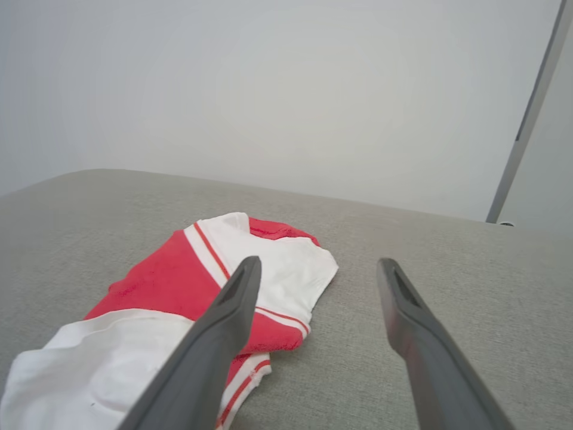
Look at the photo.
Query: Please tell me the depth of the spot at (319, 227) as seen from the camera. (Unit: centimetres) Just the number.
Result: 37.7
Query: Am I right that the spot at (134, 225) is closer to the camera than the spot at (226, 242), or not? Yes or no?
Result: no
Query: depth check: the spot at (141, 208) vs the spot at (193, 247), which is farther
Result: spot at (141, 208)
